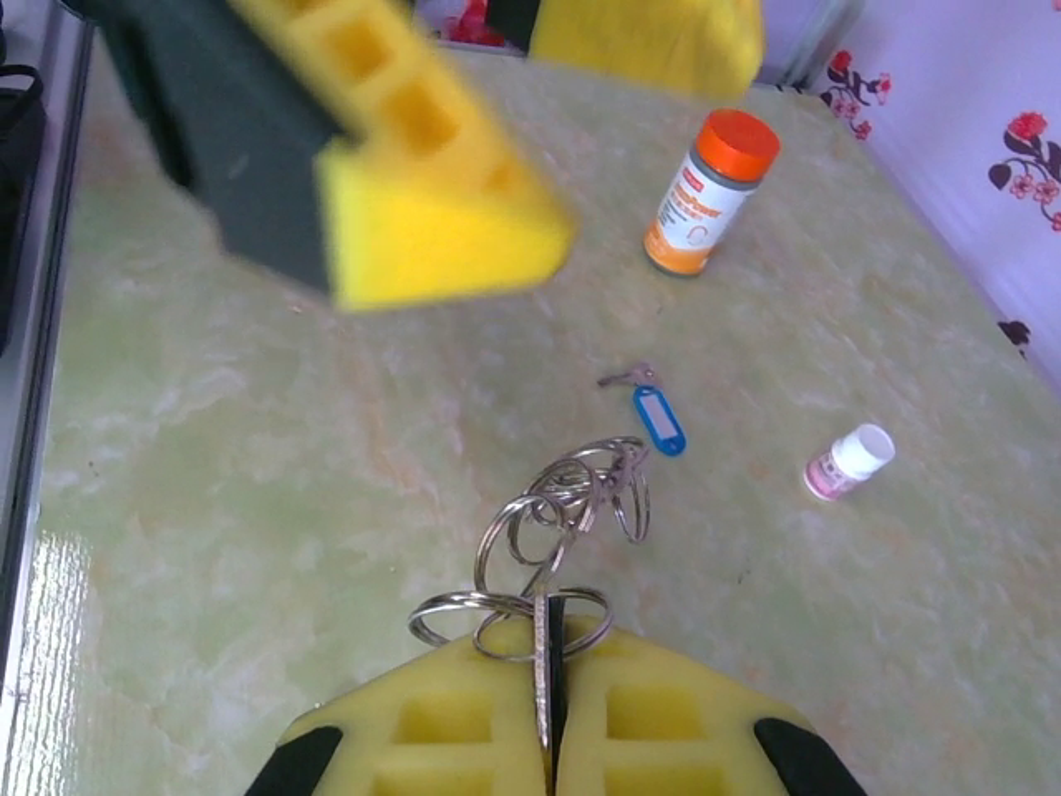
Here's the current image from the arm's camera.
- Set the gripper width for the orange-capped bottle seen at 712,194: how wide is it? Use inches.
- 1.9 in
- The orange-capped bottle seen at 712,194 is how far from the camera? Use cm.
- 42.0 cm
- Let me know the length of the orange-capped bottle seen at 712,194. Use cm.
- 11.4 cm
